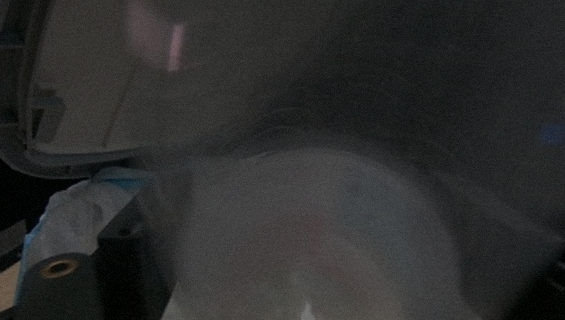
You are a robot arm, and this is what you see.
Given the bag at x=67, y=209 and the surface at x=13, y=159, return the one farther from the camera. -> bag at x=67, y=209
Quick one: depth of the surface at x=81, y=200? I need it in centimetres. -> 21.4
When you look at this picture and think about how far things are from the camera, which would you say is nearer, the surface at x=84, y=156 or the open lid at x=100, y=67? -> open lid at x=100, y=67
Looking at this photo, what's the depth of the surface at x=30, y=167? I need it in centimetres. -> 16.6
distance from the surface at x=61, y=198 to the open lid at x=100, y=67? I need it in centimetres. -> 10.5
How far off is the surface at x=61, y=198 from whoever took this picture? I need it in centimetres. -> 21.1
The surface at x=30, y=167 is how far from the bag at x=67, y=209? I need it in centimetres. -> 5.1
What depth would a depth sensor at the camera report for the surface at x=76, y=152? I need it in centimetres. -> 18.4
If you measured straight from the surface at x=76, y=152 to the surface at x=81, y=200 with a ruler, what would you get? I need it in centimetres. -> 4.4
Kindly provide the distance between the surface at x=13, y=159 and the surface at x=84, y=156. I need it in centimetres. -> 3.8
